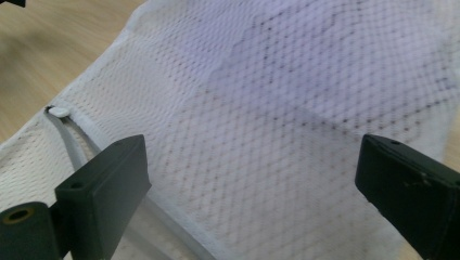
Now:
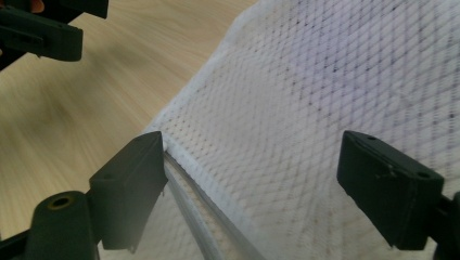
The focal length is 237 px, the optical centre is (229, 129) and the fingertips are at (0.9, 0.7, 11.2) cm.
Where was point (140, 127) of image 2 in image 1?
[47, 100]
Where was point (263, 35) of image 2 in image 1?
[154, 24]
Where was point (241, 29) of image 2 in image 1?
[138, 19]
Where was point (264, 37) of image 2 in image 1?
[155, 26]
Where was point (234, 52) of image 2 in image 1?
[133, 38]
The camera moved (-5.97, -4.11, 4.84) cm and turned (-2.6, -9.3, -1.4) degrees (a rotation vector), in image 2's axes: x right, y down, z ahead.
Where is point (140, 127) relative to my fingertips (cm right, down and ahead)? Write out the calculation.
Same point in image 1: (47, 100)
Lens distortion: small
Without the rotation = (47, 100) rotated by (2.6, 9.3, 1.4) degrees = (102, 89)
Disparity in x = 102 − 140 = -38 px
Pixels from centre = 102 − 229 = -127 px
Depth = (focal length × move right − pixels from centre × move ahead) ÷ disparity = (237 × (-5.97) − (-127) × 4.84) ÷ (-38) = (-1414.89 − (-614.68)) ÷ (-38) = -800.21 ÷ (-38) = 21.1 cm
Right of the camera ≈ -8.1 cm
Down from the camera ≈ -0.2 cm
From the fingertips = (right, down, depth) − fingertips = (-8.1, -0.2, 21.1) − (0.9, 0.7, 11.2) = (-9.0, -0.9, 9.9) cm
Would closing now pinch that exact spot? no
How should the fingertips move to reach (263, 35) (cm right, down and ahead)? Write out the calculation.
Same point in image 1: (154, 24)
Lens distortion: small
Without the rotation = (154, 24) rotated by (2.6, 9.3, 1.4) degrees = (196, 14)
Disparity in x = 196 − 263 = -67 px
Pixels from centre = 196 − 229 = -33 px
Depth = (focal length × move right − pixels from centre × move ahead) ÷ disparity = (237 × (-5.97) − (-33) × 4.84) ÷ (-67) = (-1414.89 − (-159.72)) ÷ (-67) = -1255.17 ÷ (-67) = 18.7 cm
Right of the camera = (x − centre x) × depth ÷ focal length = (263 − 229) × 18.7 ÷ 237 = 2.7 cm
Down from the camera = (y − centre y) × depth ÷ focal length = (35 − 129) × 18.7 ÷ 237 = -7.4 cm
From the fingertips = (right, down, depth) − fingertips = (2.7, -7.4, 18.7) − (0.9, 0.7, 11.2) = (1.8, -8.1, 7.5) cm
Would closing now pinch that exact spot? no
